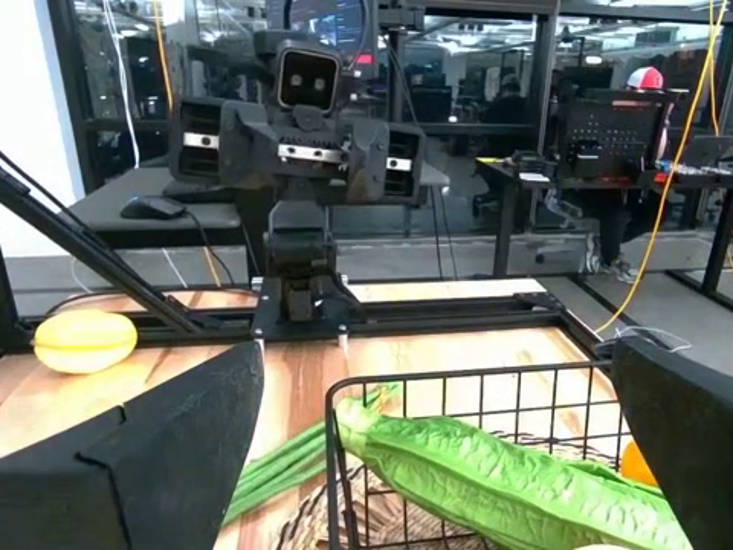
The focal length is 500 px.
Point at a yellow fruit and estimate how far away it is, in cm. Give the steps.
Position in the image: (86, 338)
Edges: (85, 310), (85, 373)
Apparent size = 373 − 310 = 63 px
Physical size ≈ 7.0 cm
Distance = focal length × physical size ÷ apparent size = 500 × 7.0 ÷ 63 = 55.6 cm
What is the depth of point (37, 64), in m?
2.838
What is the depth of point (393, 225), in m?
3.569
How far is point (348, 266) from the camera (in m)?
3.111
